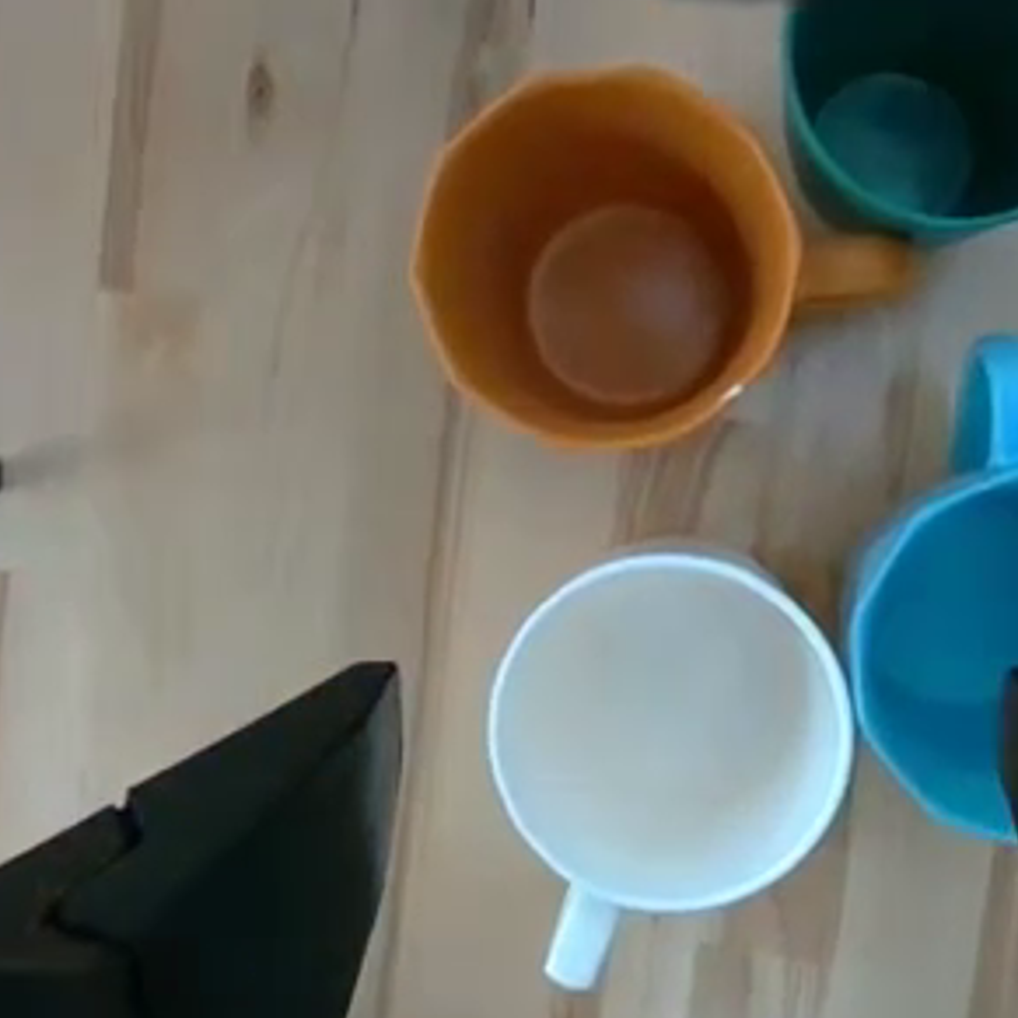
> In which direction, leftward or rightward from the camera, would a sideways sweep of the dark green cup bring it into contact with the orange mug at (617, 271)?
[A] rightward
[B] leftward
B
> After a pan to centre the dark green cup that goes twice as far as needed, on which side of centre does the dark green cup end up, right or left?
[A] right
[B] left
B
